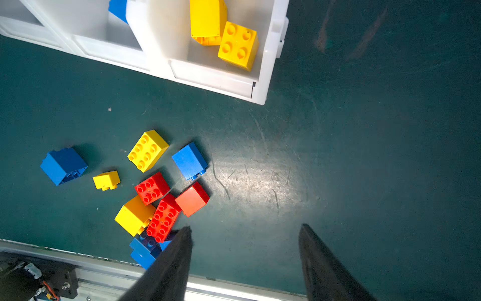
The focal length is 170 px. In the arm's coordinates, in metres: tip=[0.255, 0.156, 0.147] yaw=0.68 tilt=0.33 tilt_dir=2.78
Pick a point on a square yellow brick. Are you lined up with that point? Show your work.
Square yellow brick: pixel (134, 216)
Going straight down, the gripper lands at: (258, 166)
Offset right in the image ~ -0.174 m
Offset up in the image ~ -0.072 m
Image right, in the arm's axes = (cos(yaw), sin(yaw)) = (cos(0.68), sin(0.68)) = (0.778, 0.629)
Image up, in the arm's axes = (-sin(yaw), cos(yaw)) = (-0.629, 0.778)
Move = offset right * image right + offset up * image up = -0.174 * (0.778, 0.629) + (-0.072) * (-0.629, 0.778) = (-0.090, -0.165) m
Target = tip + move = (0.255, 0.156) + (-0.090, -0.165) = (0.165, -0.009) m
Length of the move = sqrt((-0.090)**2 + (-0.165)**2) = 0.188 m
Lined up (within 0.02 m)? 0.188 >= 0.02, so no
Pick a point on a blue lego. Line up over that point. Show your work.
Blue lego: pixel (64, 165)
Going straight down, the gripper lands at: (258, 166)
Offset right in the image ~ -0.288 m
Offset up in the image ~ -0.008 m
Image right, in the arm's axes = (cos(yaw), sin(yaw)) = (cos(0.68), sin(0.68)) = (0.778, 0.629)
Image up, in the arm's axes = (-sin(yaw), cos(yaw)) = (-0.629, 0.778)
Move = offset right * image right + offset up * image up = -0.288 * (0.778, 0.629) + (-0.008) * (-0.629, 0.778) = (-0.219, -0.187) m
Target = tip + move = (0.255, 0.156) + (-0.219, -0.187) = (0.036, -0.031) m
Length of the move = sqrt((-0.219)**2 + (-0.187)**2) = 0.288 m
Lined up to begin with (within 0.02 m)? 0.288 >= 0.02, so no
